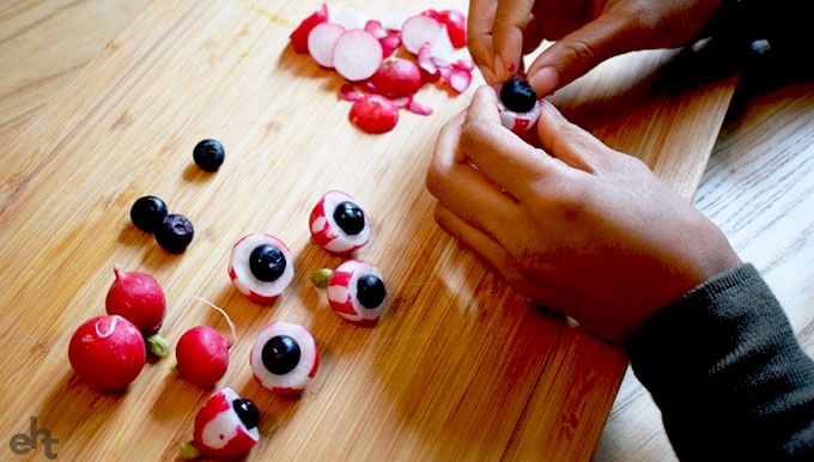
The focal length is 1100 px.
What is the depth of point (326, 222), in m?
0.39
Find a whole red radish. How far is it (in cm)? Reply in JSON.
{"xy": [204, 353], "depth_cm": 36.4}
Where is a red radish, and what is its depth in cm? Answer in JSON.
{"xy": [139, 305], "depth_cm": 37.2}
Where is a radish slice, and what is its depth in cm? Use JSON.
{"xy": [357, 55], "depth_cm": 44.2}
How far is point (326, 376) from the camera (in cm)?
37.3
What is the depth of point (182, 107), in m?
0.43
